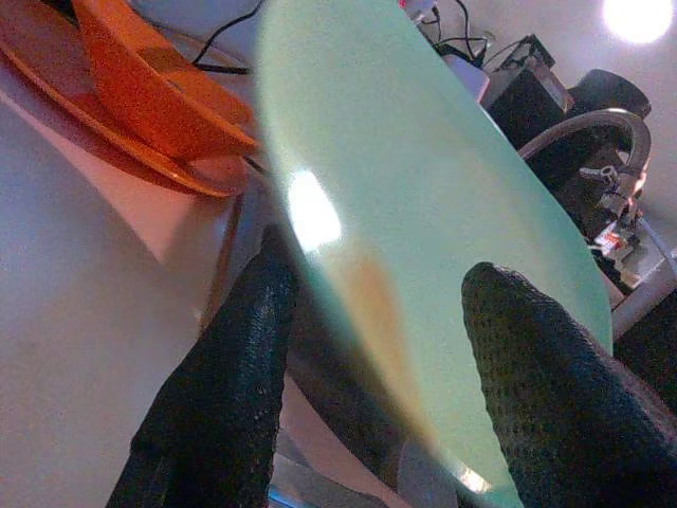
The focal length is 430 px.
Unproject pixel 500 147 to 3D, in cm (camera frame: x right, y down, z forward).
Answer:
(9.4, -6.6, 25.0)

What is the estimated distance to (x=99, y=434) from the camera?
4.93 inches

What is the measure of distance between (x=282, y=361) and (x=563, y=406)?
0.146 ft

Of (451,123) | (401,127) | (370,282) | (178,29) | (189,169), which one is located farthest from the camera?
(178,29)

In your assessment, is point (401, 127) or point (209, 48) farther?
point (209, 48)

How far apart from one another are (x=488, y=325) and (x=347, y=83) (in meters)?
0.10

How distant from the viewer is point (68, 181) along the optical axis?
0.690 feet

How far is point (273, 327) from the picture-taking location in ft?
0.24

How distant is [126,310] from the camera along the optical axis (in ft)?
0.56

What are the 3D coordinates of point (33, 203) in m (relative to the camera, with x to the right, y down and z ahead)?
(-0.132, -0.024, 0.180)

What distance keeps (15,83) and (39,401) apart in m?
0.21

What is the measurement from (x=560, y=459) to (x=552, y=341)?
0.058 feet

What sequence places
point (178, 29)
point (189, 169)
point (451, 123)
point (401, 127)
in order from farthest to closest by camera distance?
point (178, 29) > point (189, 169) > point (451, 123) > point (401, 127)

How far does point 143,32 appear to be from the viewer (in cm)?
37.4

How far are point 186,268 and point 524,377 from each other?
0.20m

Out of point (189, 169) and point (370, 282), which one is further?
point (189, 169)

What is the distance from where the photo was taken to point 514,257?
0.718 feet

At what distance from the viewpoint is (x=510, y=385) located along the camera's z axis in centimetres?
7.5

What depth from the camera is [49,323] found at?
5.51 inches

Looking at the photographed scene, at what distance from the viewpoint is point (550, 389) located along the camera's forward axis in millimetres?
65

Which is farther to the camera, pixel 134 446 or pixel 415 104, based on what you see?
pixel 415 104

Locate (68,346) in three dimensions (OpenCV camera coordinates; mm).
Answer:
(-90, 29, 139)
